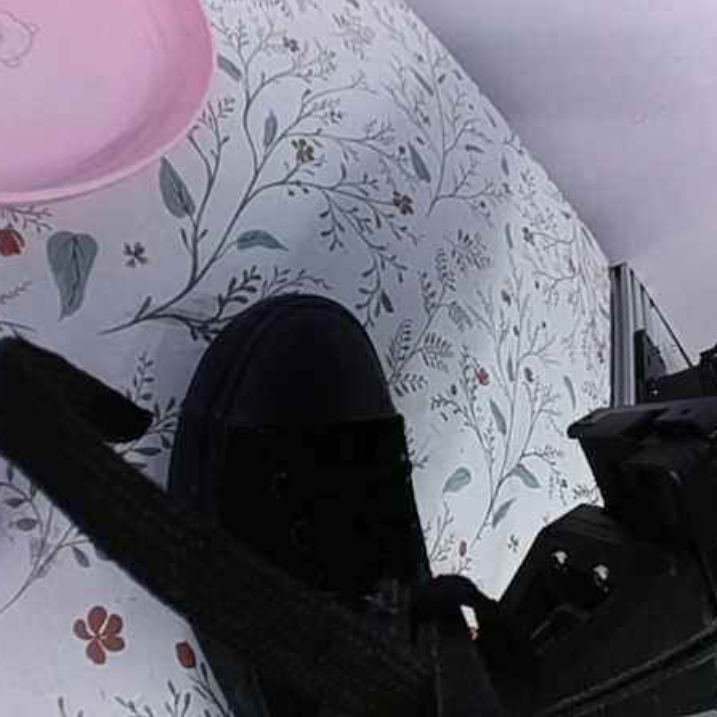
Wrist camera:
The range from the camera to the pink plate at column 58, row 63 is 18 cm.
For the fingers to line up with the pink plate, the hand should shift 15 cm to the left.
